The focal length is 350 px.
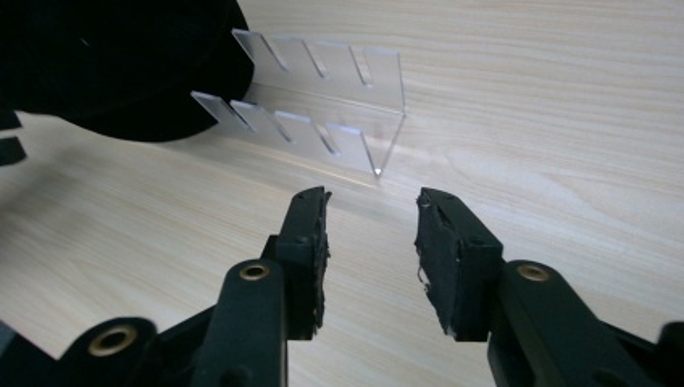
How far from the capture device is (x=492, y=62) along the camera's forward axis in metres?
0.293

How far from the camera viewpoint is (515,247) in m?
0.232

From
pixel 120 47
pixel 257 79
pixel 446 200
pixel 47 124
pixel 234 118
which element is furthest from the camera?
pixel 47 124

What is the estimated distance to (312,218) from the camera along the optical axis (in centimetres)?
8.8

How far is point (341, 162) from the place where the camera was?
0.272m

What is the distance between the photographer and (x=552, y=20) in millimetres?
296

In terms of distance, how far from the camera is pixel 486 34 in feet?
1.001

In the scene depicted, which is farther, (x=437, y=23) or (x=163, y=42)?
(x=437, y=23)

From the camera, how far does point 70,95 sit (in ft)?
0.668

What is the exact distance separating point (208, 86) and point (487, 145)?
22.1 cm

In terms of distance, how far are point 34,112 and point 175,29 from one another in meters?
0.095

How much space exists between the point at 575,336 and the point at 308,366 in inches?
8.27

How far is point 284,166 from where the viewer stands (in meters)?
0.300

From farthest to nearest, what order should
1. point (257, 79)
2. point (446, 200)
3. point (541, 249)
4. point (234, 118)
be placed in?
point (257, 79)
point (234, 118)
point (541, 249)
point (446, 200)

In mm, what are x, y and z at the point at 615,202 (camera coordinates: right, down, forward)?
(180, 6, 228)

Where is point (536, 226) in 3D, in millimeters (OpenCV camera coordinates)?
(131, 22, 234)

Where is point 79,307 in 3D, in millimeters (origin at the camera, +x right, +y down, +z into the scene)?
(-221, 97, 294)

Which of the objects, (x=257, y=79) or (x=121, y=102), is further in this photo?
(x=257, y=79)

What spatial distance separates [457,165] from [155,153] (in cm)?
28.0

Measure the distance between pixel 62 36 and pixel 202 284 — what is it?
184mm

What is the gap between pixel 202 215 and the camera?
300 mm

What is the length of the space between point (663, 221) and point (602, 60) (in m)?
0.132

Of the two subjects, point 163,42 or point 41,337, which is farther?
point 41,337
